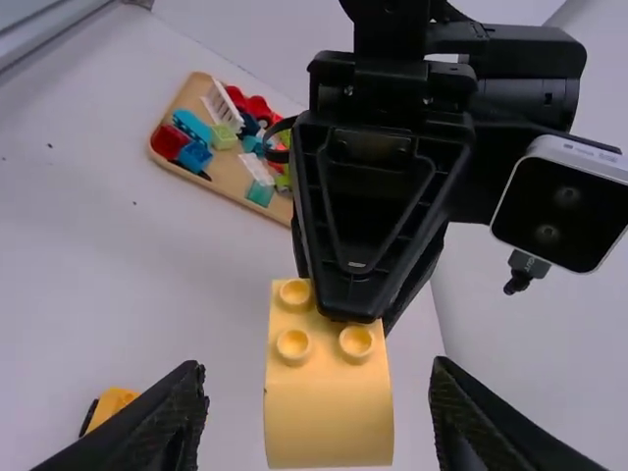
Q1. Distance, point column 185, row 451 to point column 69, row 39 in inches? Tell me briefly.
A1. approx 25.2 inches

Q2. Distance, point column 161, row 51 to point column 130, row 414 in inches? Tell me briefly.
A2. approx 28.1 inches

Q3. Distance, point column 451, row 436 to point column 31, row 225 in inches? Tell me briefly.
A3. approx 15.9 inches

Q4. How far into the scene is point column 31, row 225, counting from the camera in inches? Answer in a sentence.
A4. I'd estimate 14.0 inches.

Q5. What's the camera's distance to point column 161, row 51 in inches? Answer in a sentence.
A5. Point column 161, row 51 sits about 25.4 inches away.

